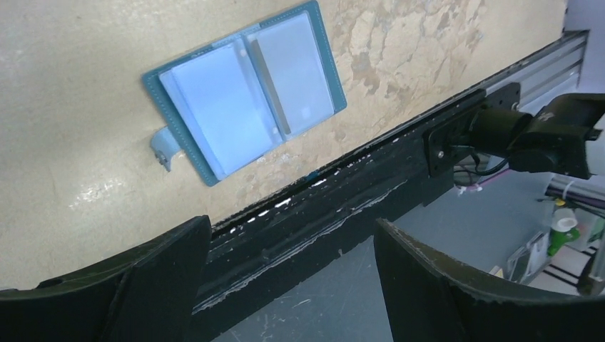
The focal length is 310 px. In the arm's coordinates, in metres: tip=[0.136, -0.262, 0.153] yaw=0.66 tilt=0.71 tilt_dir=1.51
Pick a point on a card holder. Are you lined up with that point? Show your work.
Card holder: pixel (245, 92)
Where the gripper would land, going straight down: (218, 158)
Offset right in the picture ≈ 0.026 m
Offset up in the picture ≈ 0.052 m
Picture right, in the arm's axes = (cos(yaw), sin(yaw)) = (cos(0.66), sin(0.66)) = (0.790, 0.613)
Picture up, in the arm's axes = (-sin(yaw), cos(yaw)) = (-0.613, 0.790)
Move = offset right · picture right + offset up · picture up = 0.026 · (0.790, 0.613) + 0.052 · (-0.613, 0.790) = (-0.011, 0.057) m
Goal = tip + move = (0.136, -0.262) + (-0.011, 0.057) = (0.125, -0.205) m
Length of the move = √((-0.011)² + 0.057²) = 0.058 m
Lined up (within 0.02 m)? 0.058 ≥ 0.02, so no
